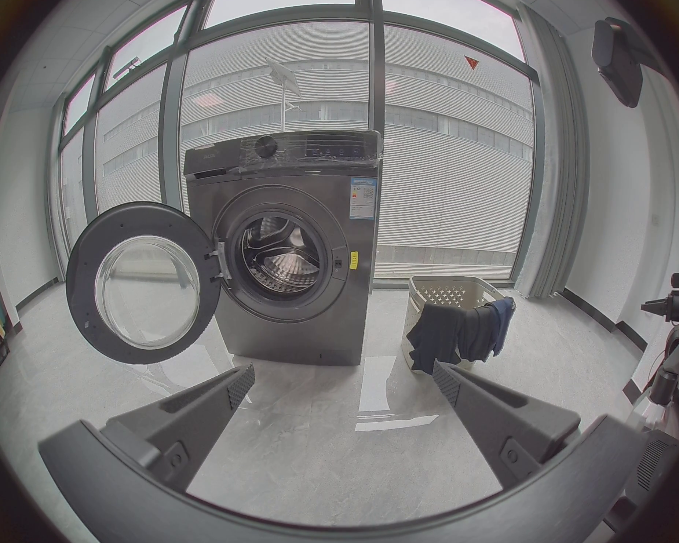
<question>Of the point at (232, 179) and the point at (306, 315), which one is farther from the camera?</question>
<answer>The point at (306, 315).</answer>
<question>distance from camera to the point at (256, 198)? A rough figure will do.</question>
<answer>49 cm.</answer>
<question>Check whether the point at (352, 205) lies at a greater depth than the point at (322, 386). (yes/no)</question>
<answer>No.</answer>
<question>distance camera the point at (221, 311)
A rough figure will do.</question>
<answer>66 cm.</answer>
<question>How far from the camera would you say the point at (310, 179) is? A rough figure will do.</question>
<answer>47 cm.</answer>
<question>Estimate the real-world distance between the point at (256, 198) and the point at (306, 315). A rough figure will do.</question>
<answer>41 cm.</answer>
